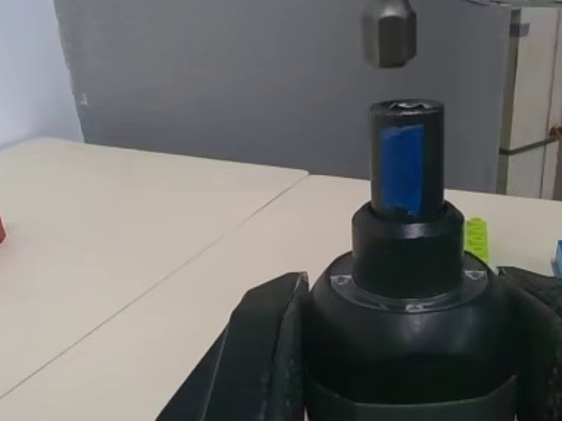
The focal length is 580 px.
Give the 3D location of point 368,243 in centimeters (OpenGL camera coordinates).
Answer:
(1.2, -0.5, -7.9)

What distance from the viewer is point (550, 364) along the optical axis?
2.72 inches

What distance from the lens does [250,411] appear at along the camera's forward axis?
0.06 meters

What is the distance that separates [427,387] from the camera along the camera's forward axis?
73mm

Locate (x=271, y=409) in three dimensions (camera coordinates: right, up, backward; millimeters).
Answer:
(-1, -22, -64)

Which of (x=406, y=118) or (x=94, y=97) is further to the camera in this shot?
(x=94, y=97)

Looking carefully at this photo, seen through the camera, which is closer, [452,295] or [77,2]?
[452,295]

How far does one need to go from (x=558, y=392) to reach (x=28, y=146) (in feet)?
2.51

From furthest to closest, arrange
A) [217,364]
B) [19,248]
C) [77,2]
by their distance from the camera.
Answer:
[77,2]
[19,248]
[217,364]

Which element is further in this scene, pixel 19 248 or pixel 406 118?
pixel 19 248

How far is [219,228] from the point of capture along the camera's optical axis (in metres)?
0.47

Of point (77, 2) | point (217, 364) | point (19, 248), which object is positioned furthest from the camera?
point (77, 2)

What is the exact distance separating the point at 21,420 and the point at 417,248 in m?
0.27

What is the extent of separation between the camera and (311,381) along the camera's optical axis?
83mm

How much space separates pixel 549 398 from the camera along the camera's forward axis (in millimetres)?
70

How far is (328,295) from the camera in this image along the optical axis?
0.275ft

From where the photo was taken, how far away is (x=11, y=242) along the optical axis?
18.76 inches

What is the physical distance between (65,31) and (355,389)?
0.80 meters

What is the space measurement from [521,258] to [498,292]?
330mm

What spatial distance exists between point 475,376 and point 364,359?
0.01m

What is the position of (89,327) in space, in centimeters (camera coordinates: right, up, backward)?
(-11.3, -7.0, -35.6)

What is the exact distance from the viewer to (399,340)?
0.07 meters
